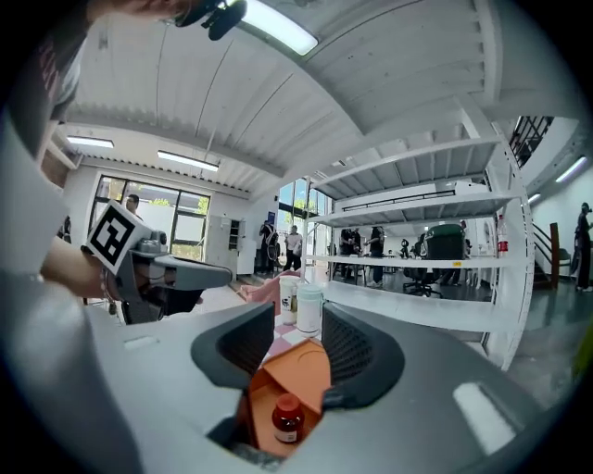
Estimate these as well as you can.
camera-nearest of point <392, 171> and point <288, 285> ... point <288, 285>
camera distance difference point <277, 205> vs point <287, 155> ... 267 cm
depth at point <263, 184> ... 354 cm
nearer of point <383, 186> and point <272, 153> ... point <383, 186>
